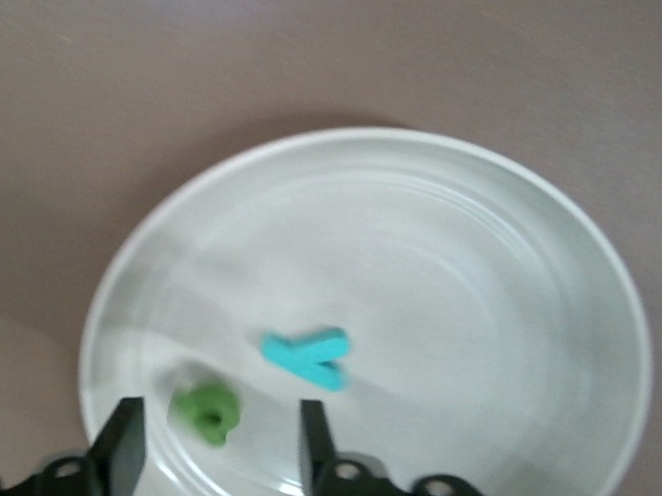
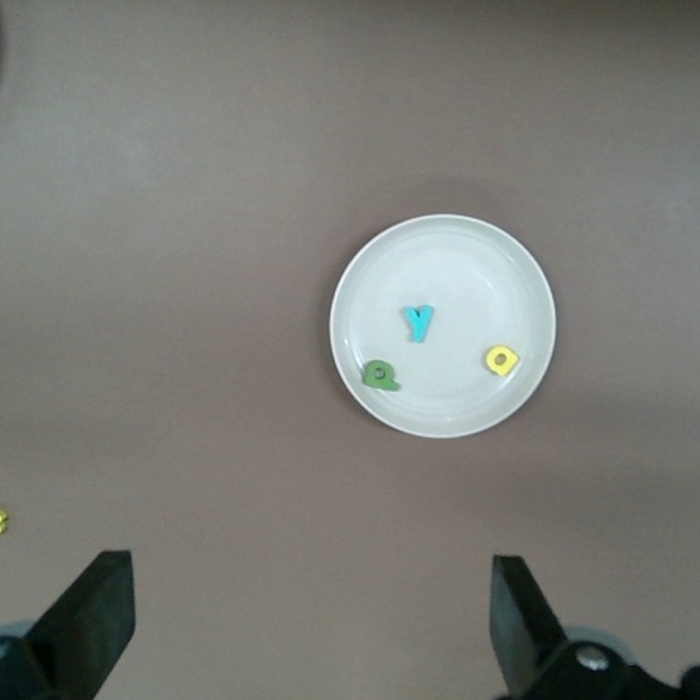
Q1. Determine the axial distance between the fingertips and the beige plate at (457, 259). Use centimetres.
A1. around 39.3 centimetres

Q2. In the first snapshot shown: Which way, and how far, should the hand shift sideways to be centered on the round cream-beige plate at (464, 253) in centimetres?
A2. right 8.5 centimetres

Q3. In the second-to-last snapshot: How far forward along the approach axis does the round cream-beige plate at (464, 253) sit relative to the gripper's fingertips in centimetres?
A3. around 2.3 centimetres

